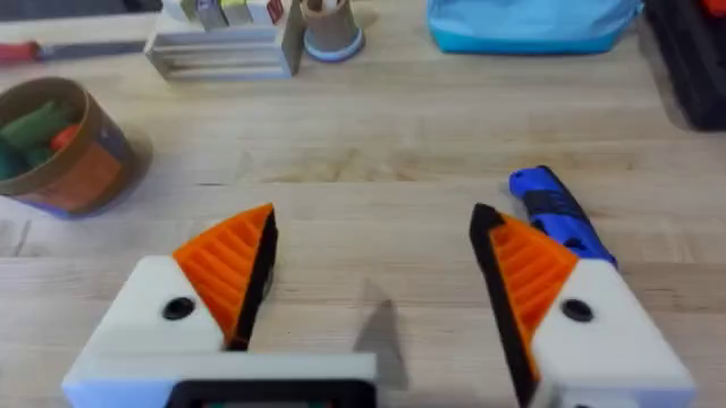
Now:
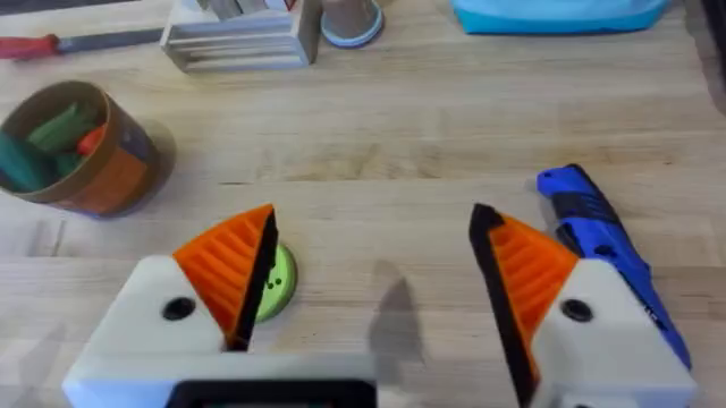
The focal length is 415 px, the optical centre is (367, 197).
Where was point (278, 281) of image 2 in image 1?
hidden
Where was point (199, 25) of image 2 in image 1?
[184, 34]
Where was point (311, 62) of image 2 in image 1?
[293, 74]
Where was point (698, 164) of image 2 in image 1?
[656, 170]
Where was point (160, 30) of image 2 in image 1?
[143, 41]
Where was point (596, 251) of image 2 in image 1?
[566, 244]
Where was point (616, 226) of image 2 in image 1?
[585, 222]
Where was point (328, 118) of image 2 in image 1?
[308, 124]
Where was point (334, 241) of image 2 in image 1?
[311, 241]
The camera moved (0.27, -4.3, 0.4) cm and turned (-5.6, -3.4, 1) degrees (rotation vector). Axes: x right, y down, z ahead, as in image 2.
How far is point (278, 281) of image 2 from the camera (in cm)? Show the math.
Same point in image 1: hidden, so can't triangulate
Depth by eye ≈ 41.0 cm
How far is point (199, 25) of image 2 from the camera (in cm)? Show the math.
Same point in image 1: (184, 34)
Lens distortion: small
With the camera's turn undone = (184, 34) rotated by (5.6, 3.4, -1) degrees = (202, -7)
Shift in y = -7 − 25 = -32 px
Pixels from centre = -7 − 197 = -204 px
Depth = (focal length × move down − pixels from centre × move ahead) ÷ shift = (415 × (-4.3) − (-204) × 0.4) ÷ (-32) = (-1784.5 − (-81.6)) ÷ (-32) = -1702.9 ÷ (-32) = 53.2 cm
